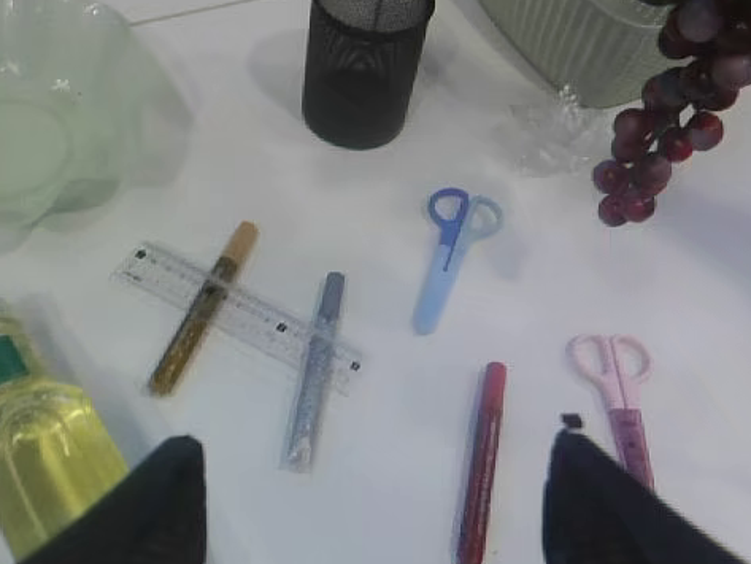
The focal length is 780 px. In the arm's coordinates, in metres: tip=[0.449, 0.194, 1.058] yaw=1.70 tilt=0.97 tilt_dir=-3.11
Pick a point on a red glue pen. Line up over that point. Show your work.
Red glue pen: at (478, 469)
Spot straight below the gripper: below the image
Offset right in the image ~ 0.105 m
Offset up in the image ~ 0.116 m
Image right, in the arm's axes = (cos(yaw), sin(yaw)) = (cos(1.70), sin(1.70)) = (-0.129, 0.992)
Image up, in the arm's axes = (-sin(yaw), cos(yaw)) = (-0.992, -0.129)
Move = offset right * image right + offset up * image up = 0.105 * (-0.129, 0.992) + 0.116 * (-0.992, -0.129) = (-0.129, 0.089) m
Target = tip + move = (0.449, 0.194) + (-0.129, 0.089) = (0.320, 0.283) m
Distance to move = sqrt((-0.129)**2 + 0.089**2) = 0.157 m
Lined up already (within 0.02 m)? 0.157 >= 0.02, so no
